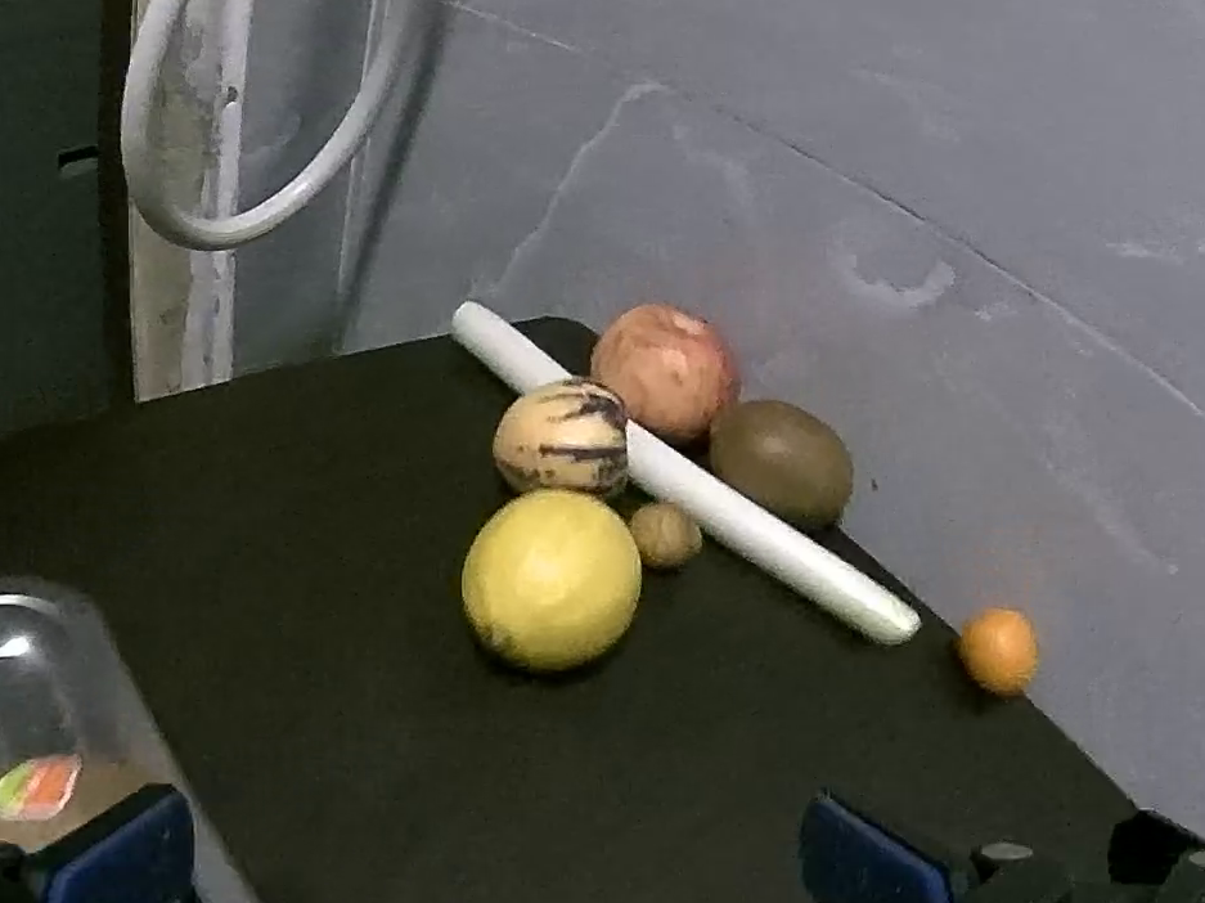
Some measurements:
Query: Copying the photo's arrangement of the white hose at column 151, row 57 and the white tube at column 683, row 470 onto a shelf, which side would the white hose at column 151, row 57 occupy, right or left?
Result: left
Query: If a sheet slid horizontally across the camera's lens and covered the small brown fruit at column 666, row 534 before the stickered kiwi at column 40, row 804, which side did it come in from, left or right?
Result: right
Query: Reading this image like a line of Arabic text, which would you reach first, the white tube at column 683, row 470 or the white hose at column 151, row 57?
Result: the white tube
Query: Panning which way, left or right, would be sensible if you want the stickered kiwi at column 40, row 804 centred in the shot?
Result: left
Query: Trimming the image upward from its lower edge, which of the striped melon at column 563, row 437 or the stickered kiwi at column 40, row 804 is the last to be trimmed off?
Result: the striped melon
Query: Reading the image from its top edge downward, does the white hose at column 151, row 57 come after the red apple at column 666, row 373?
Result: no
